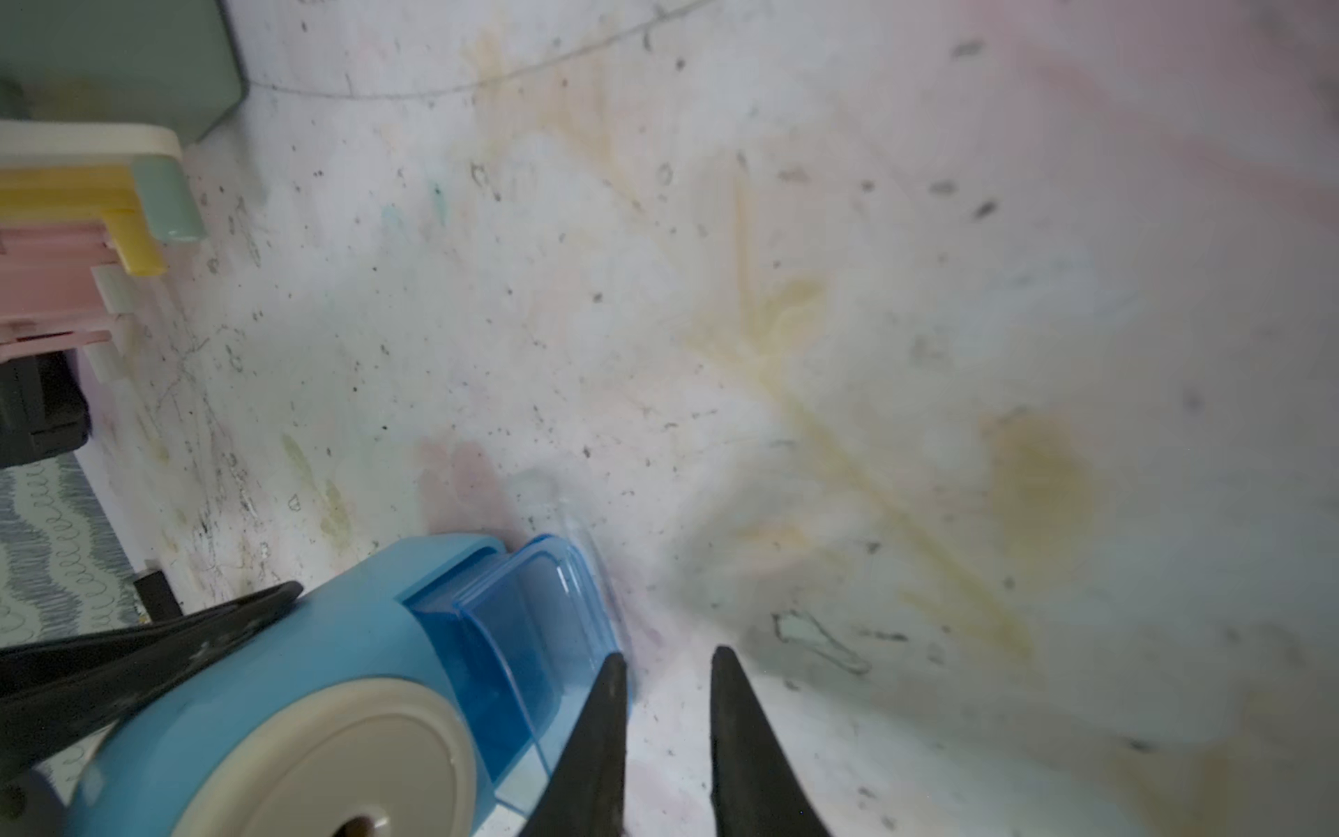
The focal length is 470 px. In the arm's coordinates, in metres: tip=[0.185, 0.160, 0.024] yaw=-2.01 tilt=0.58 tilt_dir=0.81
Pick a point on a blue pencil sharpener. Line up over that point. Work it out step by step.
Blue pencil sharpener: at (392, 713)
Going straight down, the gripper lands at: (698, 631)
Gap right in the image ≈ -0.043 m
Gap up in the image ≈ -0.003 m
Image right, in the arm's axes = (cos(yaw), sin(yaw)) = (cos(-2.01), sin(-2.01)) = (-0.425, -0.905)
Image up, in the arm's axes = (-sin(yaw), cos(yaw)) = (0.905, -0.425)
Move = gap right * image right + gap up * image up = -0.043 * (-0.425, -0.905) + (-0.003) * (0.905, -0.425) = (0.016, 0.040) m
Target = tip + move = (0.185, 0.160) + (0.016, 0.040) = (0.201, 0.200) m
Length of the move = sqrt(0.016^2 + 0.040^2) = 0.043 m
Already lined up (within 0.02 m)? 0.043 >= 0.02, so no
